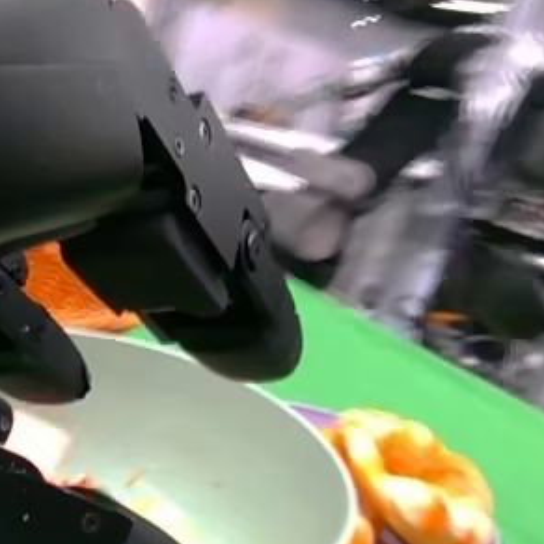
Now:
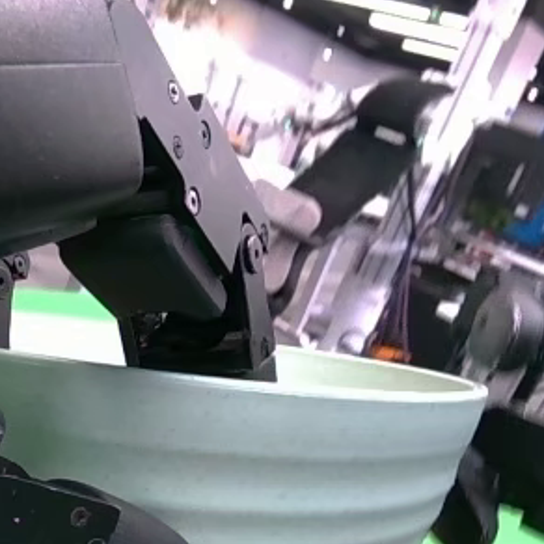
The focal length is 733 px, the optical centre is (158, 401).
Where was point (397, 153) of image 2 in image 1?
[444, 112]
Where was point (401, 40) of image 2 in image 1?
out of view
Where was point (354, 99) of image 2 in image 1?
[397, 62]
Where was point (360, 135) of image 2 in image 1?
[402, 96]
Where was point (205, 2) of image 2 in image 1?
out of view
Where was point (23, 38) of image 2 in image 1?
moved
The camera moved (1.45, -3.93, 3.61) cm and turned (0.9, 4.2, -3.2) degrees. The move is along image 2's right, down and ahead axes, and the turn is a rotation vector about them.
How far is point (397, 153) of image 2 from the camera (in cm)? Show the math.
Match in image 1: (444, 112)
Lens distortion: small
Without the rotation = (444, 112) rotated by (-0.9, -4.2, 3.2) degrees = (397, 147)
Disparity in y = 147 − 153 = -6 px, too small to triangulate
Depth ≈ 208.7 cm
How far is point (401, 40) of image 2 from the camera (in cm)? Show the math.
Match in image 1: out of view, so can't triangulate
Depth ≈ 551.1 cm
